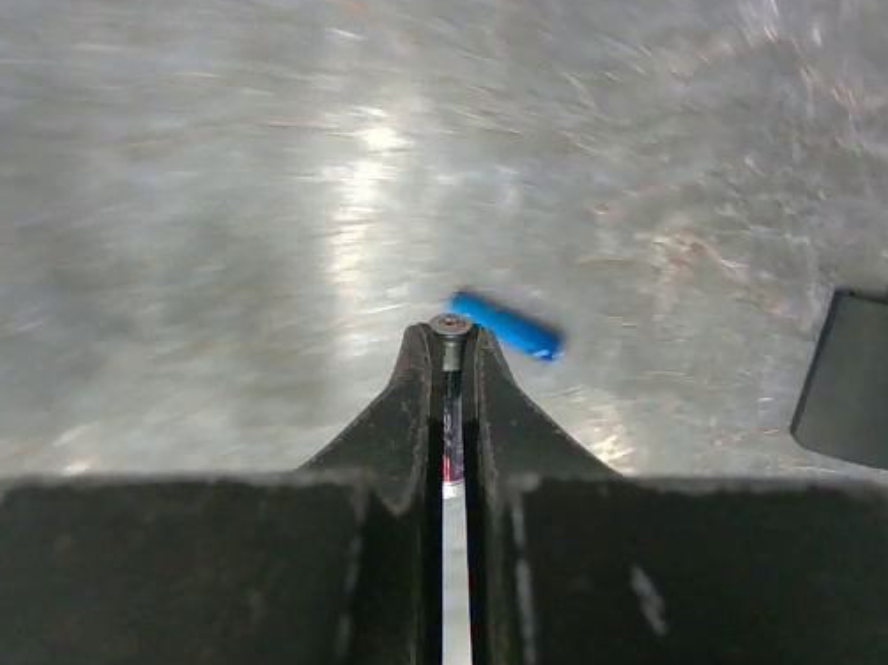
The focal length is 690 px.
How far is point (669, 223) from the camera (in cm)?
23.9
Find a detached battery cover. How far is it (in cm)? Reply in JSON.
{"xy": [881, 345], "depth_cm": 22.8}
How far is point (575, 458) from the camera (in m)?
0.080
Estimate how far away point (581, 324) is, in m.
0.250
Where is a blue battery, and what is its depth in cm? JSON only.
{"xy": [535, 340], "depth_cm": 24.5}
